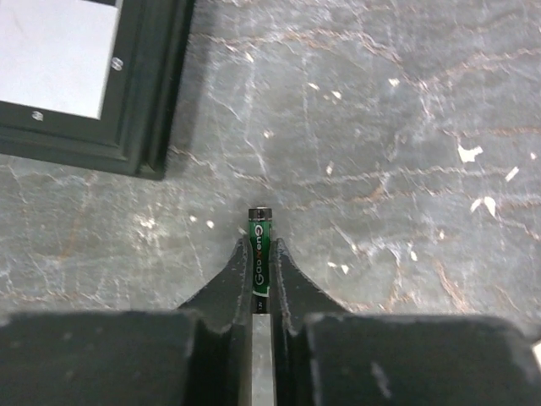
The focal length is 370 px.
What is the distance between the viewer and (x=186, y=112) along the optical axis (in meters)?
0.15

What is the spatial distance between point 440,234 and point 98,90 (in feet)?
0.48

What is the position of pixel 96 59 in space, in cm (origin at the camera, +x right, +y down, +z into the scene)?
(-5.4, -4.5, 11.3)

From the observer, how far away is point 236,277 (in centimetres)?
10.0

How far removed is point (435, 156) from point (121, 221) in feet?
0.45

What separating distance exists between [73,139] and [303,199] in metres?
0.09

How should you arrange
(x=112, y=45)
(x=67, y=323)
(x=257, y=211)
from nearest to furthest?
1. (x=67, y=323)
2. (x=112, y=45)
3. (x=257, y=211)

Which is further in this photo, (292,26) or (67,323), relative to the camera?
(292,26)

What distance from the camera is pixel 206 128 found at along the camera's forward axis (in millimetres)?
153

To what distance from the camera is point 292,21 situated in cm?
15.7

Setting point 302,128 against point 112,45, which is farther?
point 302,128

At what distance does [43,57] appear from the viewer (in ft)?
0.37

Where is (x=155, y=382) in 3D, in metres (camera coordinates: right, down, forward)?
(-0.010, 0.015, 0.030)

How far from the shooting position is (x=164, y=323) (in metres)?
0.03

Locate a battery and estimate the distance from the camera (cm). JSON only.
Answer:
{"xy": [259, 221], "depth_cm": 14.7}

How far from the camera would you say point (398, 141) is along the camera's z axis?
0.526 feet

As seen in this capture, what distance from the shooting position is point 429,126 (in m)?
0.16

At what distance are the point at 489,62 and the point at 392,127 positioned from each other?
0.05 meters
